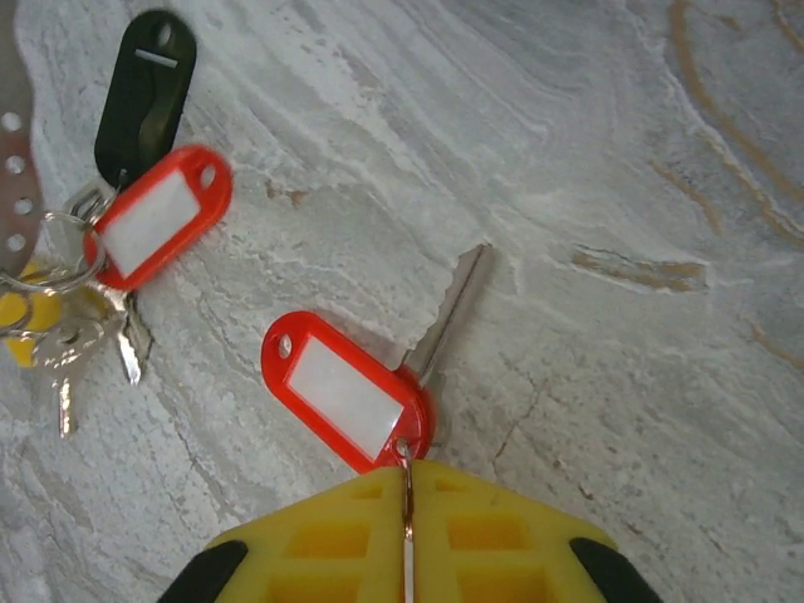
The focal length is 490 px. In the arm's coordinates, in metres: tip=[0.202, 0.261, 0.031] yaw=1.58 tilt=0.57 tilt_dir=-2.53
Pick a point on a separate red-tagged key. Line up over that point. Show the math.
Separate red-tagged key: at (341, 396)
Going straight down, the gripper lands at: (434, 461)
Gap right in the image ≈ -0.021 m
Gap up in the image ≈ 0.015 m
Image right, in the arm's axes = (cos(yaw), sin(yaw)) = (cos(1.58), sin(1.58)) = (-0.009, 1.000)
Image up, in the arm's axes = (-sin(yaw), cos(yaw)) = (-1.000, -0.009)
Move = gap right × image right + gap up × image up = -0.021 × (-0.009, 1.000) + 0.015 × (-1.000, -0.009) = (-0.015, -0.021) m
New position = tip + move = (0.202, 0.261) + (-0.015, -0.021) = (0.187, 0.240) m
Distance to move = √((-0.015)² + (-0.021)²) = 0.026 m
Lined up already (within 0.02 m)? 0.026 ≥ 0.02, so no
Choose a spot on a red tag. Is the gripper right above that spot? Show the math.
Red tag: at (157, 231)
Going straight down, the gripper lands at: (434, 461)
Gap right in the image ≈ -0.073 m
Gap up in the image ≈ 0.057 m
Image right, in the arm's axes = (cos(yaw), sin(yaw)) = (cos(1.58), sin(1.58)) = (-0.009, 1.000)
Image up, in the arm's axes = (-sin(yaw), cos(yaw)) = (-1.000, -0.009)
Move = gap right × image right + gap up × image up = -0.073 × (-0.009, 1.000) + 0.057 × (-1.000, -0.009) = (-0.056, -0.074) m
New position = tip + move = (0.202, 0.261) + (-0.056, -0.074) = (0.146, 0.187) m
Distance to move = √((-0.056)² + (-0.074)²) = 0.093 m
Lined up (within 0.02 m)? 0.093 ≥ 0.02, so no
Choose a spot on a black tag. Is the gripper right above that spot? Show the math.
Black tag: at (148, 88)
Going straight down, the gripper lands at: (434, 461)
Gap right in the image ≈ -0.076 m
Gap up in the image ≈ 0.095 m
Image right, in the arm's axes = (cos(yaw), sin(yaw)) = (cos(1.58), sin(1.58)) = (-0.009, 1.000)
Image up, in the arm's axes = (-sin(yaw), cos(yaw)) = (-1.000, -0.009)
Move = gap right × image right + gap up × image up = -0.076 × (-0.009, 1.000) + 0.095 × (-1.000, -0.009) = (-0.094, -0.077) m
New position = tip + move = (0.202, 0.261) + (-0.094, -0.077) = (0.108, 0.184) m
Distance to move = √((-0.094)² + (-0.077)²) = 0.122 m
Lined up (within 0.02 m)? 0.122 ≥ 0.02, so no
